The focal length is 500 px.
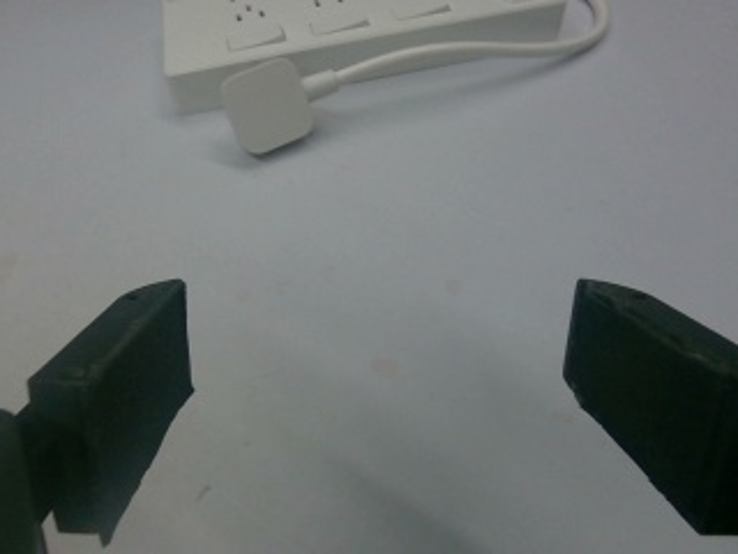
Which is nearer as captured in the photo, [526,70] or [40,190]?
[40,190]

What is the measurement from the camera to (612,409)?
88mm

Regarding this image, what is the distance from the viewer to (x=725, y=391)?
0.223 ft

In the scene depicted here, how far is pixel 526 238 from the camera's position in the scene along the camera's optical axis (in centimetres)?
21.0

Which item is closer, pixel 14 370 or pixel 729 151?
pixel 14 370

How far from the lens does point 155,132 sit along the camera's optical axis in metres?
0.258

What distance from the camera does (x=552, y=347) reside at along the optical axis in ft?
0.590

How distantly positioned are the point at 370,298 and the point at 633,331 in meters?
0.119

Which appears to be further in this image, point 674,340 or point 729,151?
point 729,151

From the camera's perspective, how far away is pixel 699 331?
79 mm

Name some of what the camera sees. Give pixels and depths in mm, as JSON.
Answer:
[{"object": "plug", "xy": [268, 105], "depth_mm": 224}, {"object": "strip", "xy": [351, 35], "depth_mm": 259}]

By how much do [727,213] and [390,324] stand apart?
0.148 m

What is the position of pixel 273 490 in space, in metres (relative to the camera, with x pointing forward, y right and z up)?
(0.152, -0.030, -0.066)

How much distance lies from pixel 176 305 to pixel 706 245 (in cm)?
20.5

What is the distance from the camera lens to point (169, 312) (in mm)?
84

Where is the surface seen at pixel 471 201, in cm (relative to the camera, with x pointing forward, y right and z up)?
(22.3, 4.4, 3.3)

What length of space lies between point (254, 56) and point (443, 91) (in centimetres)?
10.0

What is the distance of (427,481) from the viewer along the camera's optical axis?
15.4cm
